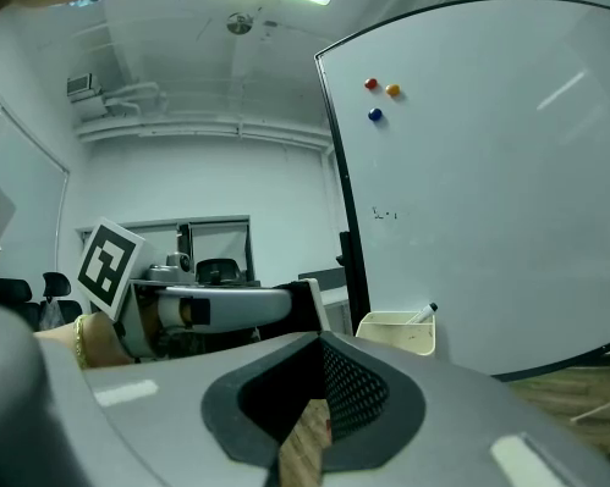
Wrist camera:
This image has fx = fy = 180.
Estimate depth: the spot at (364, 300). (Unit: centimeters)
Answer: 33.7 cm
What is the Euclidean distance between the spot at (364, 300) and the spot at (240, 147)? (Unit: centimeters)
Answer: 240.3 cm
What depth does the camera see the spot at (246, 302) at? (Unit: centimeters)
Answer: 13.2 cm
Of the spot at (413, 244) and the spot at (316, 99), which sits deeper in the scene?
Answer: The spot at (316, 99)
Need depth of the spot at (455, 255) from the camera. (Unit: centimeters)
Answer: 24.6 cm
